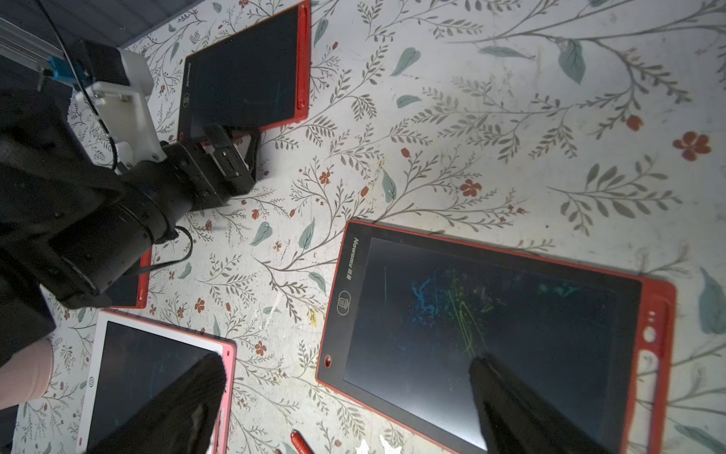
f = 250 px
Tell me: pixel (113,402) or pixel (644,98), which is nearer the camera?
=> Pixel (644,98)
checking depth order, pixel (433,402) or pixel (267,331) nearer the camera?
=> Pixel (433,402)
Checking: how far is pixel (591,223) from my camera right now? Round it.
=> Approximately 18 centimeters
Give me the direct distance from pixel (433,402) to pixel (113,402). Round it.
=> Approximately 43 centimeters
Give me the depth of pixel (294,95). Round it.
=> Approximately 30 centimeters
